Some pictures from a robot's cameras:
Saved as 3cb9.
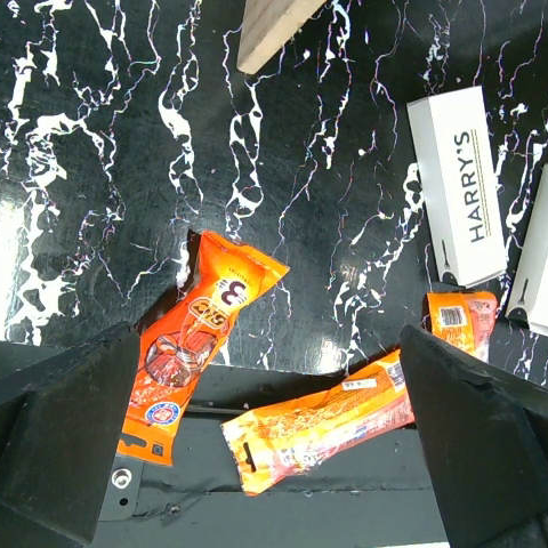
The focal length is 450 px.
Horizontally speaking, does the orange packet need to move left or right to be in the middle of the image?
right

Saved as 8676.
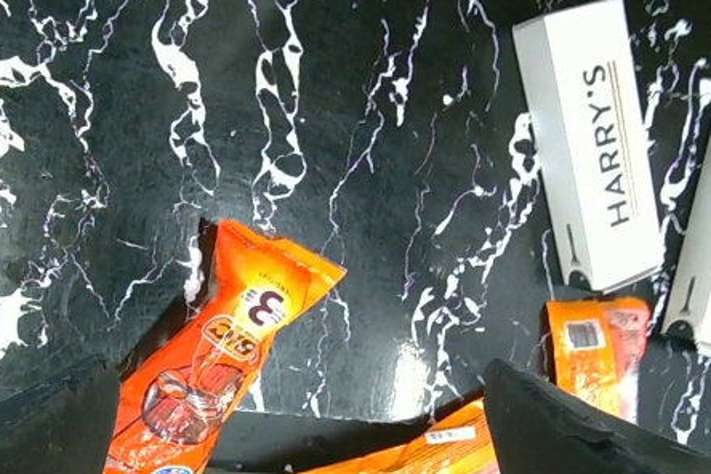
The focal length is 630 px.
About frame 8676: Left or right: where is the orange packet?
left

